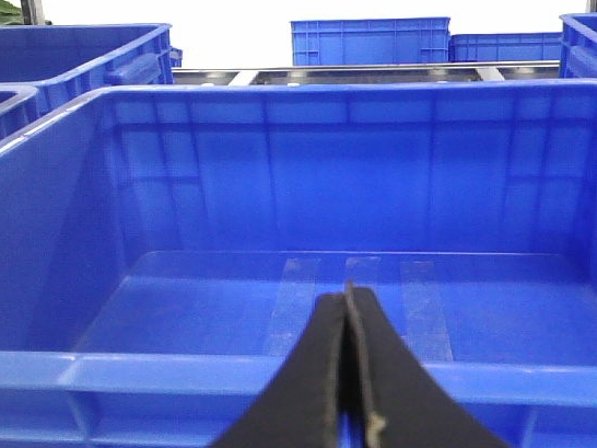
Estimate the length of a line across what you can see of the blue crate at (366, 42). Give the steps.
True span: about 42.1 cm
Edges: (294, 44), (448, 39)
Apparent span = sqrt((448 - 294)^2 + (44 - 39)^2) = 154 px
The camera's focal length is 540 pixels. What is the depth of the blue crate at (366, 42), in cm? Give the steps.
Distance from the camera = focal length * true span / apparent span = 540 * 42.1 / 154 = 147.6 cm
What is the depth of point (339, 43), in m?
1.483
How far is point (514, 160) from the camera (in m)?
0.453
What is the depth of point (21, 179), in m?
0.343
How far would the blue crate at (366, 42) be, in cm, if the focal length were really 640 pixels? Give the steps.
Distance from the camera = focal length * true span / apparent span = 640 * 42.1 / 154 = 175.0 cm
